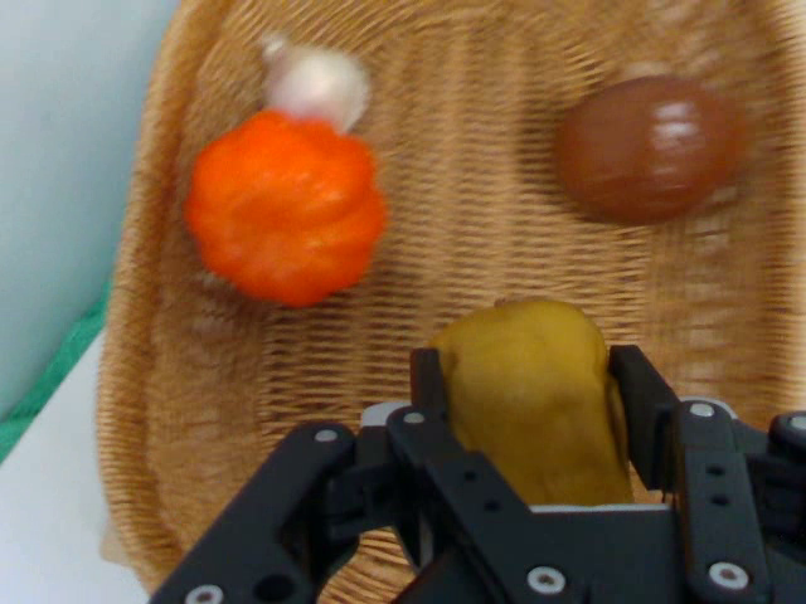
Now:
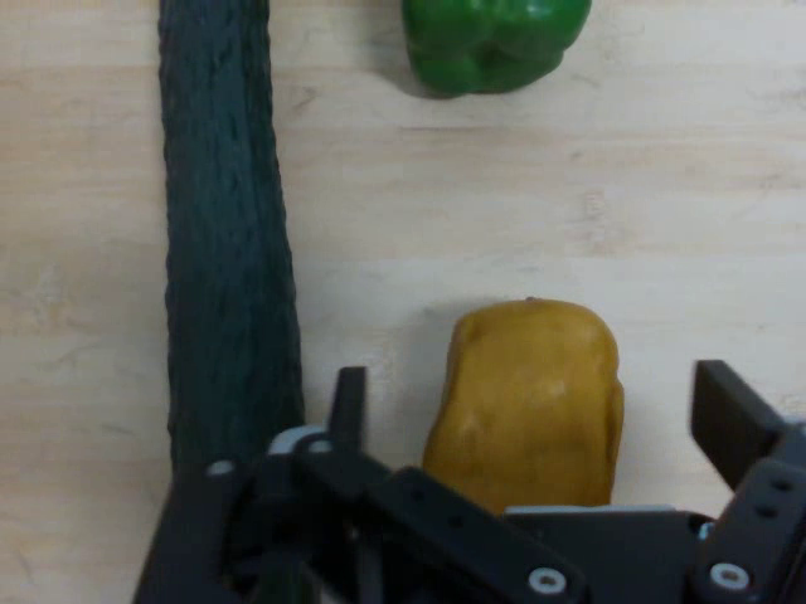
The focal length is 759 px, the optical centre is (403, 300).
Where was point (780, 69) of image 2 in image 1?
out of view
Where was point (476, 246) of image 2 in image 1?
out of view
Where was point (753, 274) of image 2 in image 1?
out of view
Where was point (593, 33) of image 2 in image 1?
out of view
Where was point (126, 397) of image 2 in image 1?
out of view
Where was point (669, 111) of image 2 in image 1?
out of view
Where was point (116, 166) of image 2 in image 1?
out of view
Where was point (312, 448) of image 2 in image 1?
on the gripper
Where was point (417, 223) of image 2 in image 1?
out of view
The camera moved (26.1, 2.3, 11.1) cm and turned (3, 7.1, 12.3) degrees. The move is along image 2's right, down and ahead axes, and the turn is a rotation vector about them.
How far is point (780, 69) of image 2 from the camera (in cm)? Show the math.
In image 1: out of view, so can't triangulate
Depth by eye ≈ 27.2 cm
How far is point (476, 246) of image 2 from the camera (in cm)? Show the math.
In image 1: out of view, so can't triangulate
Depth by eye ≈ 25.6 cm
